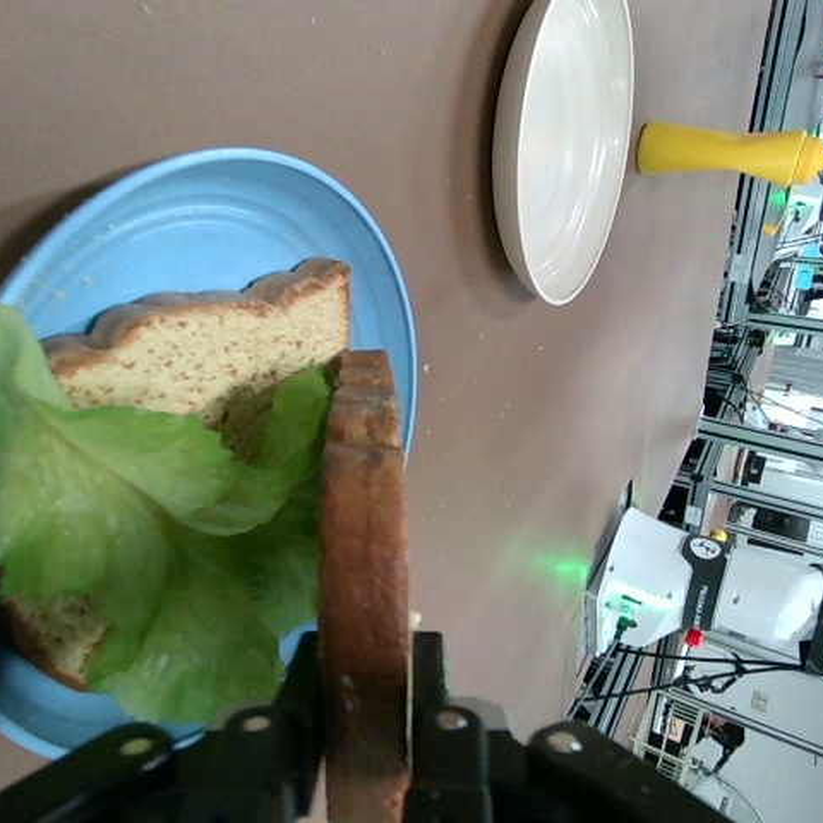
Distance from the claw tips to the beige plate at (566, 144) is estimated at 15.9 inches.
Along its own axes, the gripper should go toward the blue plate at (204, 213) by 2.3 inches left and 4.9 inches up.
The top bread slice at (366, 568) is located 1.8 inches from the end effector's fingertips.
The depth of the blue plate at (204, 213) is 8.6 inches.
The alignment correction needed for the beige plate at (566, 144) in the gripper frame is 4.5 inches right and 8.9 inches up.
